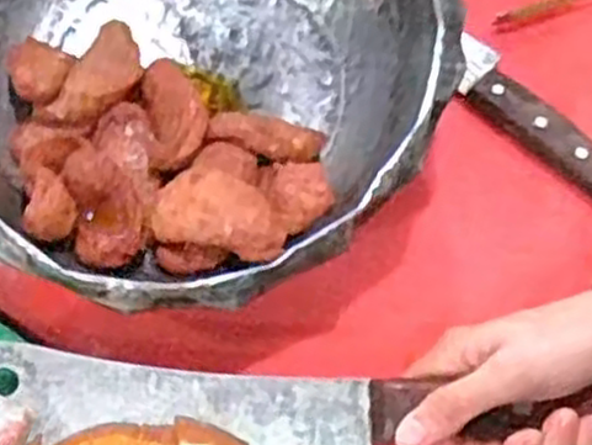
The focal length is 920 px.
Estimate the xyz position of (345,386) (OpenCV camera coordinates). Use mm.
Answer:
(23, 78, 438)

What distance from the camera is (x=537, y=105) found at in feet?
1.84

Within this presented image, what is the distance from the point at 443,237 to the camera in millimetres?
541

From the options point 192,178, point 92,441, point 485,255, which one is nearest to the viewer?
point 92,441

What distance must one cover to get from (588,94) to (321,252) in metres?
0.23

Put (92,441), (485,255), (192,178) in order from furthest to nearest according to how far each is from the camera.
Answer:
1. (485,255)
2. (192,178)
3. (92,441)

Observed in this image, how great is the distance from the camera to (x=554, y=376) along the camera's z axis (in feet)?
1.35

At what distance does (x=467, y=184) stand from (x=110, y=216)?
213 millimetres

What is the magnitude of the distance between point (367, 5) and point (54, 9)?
0.19 metres

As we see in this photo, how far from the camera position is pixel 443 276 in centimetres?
53.0

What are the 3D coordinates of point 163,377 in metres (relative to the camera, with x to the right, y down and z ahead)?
(-0.065, 0.075, 0.440)

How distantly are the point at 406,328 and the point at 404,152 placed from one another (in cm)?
10.2

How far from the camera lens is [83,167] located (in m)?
0.49

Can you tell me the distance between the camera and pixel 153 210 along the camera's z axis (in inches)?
19.38

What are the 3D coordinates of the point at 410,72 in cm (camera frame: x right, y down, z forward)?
(6.3, -8.3, 51.4)

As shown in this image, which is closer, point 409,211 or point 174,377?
point 174,377

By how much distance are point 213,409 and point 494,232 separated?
205mm

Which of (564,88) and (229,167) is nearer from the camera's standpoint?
(229,167)

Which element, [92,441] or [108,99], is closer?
[92,441]

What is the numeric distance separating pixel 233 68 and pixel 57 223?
0.545 ft

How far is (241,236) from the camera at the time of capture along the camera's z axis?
47.1cm

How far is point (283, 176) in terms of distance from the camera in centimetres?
50.1

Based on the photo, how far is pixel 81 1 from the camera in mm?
565
